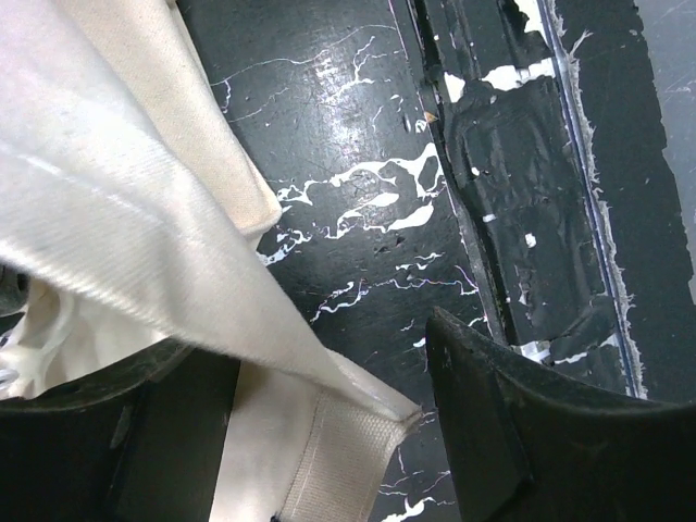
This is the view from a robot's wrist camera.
Next: the point at (381,448) or the point at (512,227), which is closer to the camera?
[A] the point at (381,448)
[B] the point at (512,227)
[A]
What depth would a depth sensor at the camera report for the point at (282,137)?
[A] 211 mm
[B] 119 mm
[A]
So how far is the point at (282,137) from the point at (591,210)?
[A] 291 mm
[B] 178 mm
[B]
Which of the point at (277,213) and the point at (560,281) is at the greater distance from the camera?
[A] the point at (560,281)
[B] the point at (277,213)
[A]
